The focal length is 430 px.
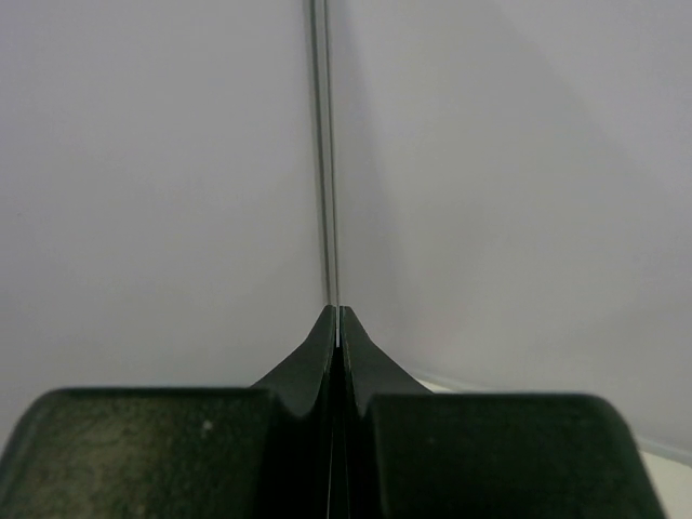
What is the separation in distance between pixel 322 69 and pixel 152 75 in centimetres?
30.7

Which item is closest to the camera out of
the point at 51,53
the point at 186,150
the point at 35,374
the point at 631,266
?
the point at 51,53

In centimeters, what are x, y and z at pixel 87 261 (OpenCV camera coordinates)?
(-25.4, -0.1, 41.1)

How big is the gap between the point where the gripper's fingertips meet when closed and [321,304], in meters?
0.764

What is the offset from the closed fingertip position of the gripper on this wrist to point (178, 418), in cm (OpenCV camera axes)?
(-1.0, -0.6, -11.6)

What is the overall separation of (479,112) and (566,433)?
2.147ft

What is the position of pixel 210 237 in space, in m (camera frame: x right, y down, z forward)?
(-0.175, -0.031, 0.542)

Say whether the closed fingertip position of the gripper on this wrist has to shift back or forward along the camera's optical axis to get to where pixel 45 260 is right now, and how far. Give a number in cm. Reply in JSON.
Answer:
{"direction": "forward", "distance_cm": 23.1}

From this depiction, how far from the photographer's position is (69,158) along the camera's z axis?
37.4 cm

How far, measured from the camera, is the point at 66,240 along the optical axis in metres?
0.390

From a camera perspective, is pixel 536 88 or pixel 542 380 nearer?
pixel 536 88

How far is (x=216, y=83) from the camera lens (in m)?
0.501

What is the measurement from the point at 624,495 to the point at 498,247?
2.396 ft

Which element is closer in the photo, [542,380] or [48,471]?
[48,471]

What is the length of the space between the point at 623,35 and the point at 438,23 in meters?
0.226

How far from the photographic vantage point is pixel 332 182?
2.551 feet

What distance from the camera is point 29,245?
0.367m

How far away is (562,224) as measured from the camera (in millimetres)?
652

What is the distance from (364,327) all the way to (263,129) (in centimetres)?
51.9

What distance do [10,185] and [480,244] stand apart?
0.638 m

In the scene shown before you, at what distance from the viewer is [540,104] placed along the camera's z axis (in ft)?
1.905

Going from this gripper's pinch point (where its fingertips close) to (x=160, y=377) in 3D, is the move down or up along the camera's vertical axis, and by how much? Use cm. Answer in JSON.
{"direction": "down", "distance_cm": 12.3}

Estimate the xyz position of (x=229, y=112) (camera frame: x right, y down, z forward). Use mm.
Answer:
(-146, -186, 527)

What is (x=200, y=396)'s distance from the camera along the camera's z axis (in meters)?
0.034

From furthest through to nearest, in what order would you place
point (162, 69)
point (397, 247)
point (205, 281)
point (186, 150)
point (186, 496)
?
1. point (397, 247)
2. point (205, 281)
3. point (186, 150)
4. point (162, 69)
5. point (186, 496)

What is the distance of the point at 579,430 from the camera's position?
0.032 meters

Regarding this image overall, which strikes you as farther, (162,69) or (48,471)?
(162,69)
